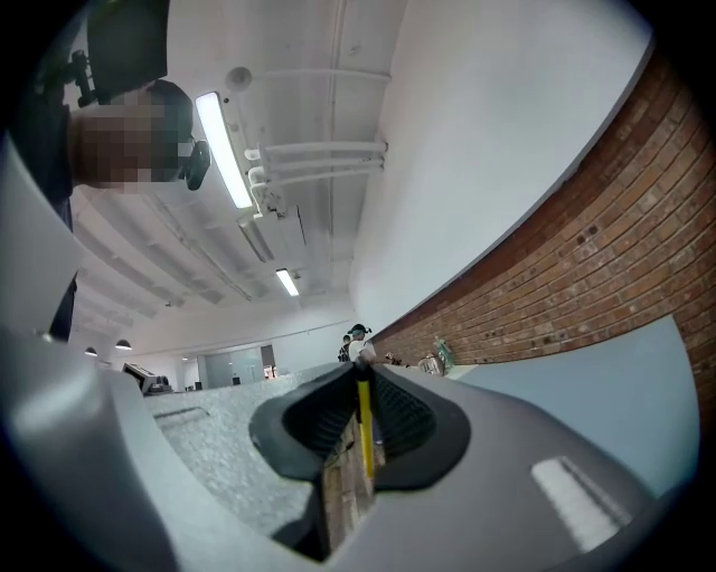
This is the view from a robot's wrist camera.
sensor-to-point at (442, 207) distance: 3.2ft.
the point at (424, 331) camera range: 5.7ft.
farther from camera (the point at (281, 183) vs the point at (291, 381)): The point at (281, 183).
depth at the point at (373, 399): 0.3ft.
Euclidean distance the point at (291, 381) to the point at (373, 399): 0.2ft.
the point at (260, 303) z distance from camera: 14.2ft.
